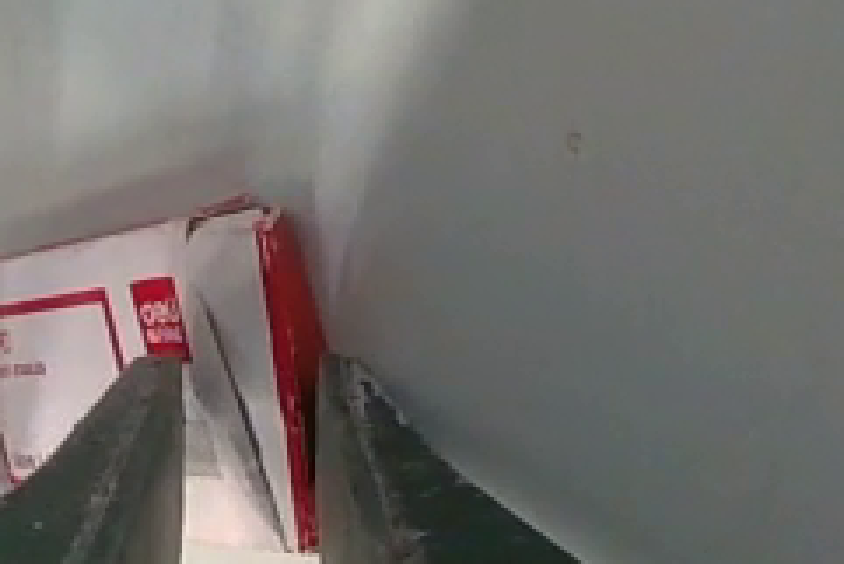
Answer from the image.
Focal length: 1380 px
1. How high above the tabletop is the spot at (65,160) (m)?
About 0.00 meters.
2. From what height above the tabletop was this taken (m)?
About 0.09 meters.
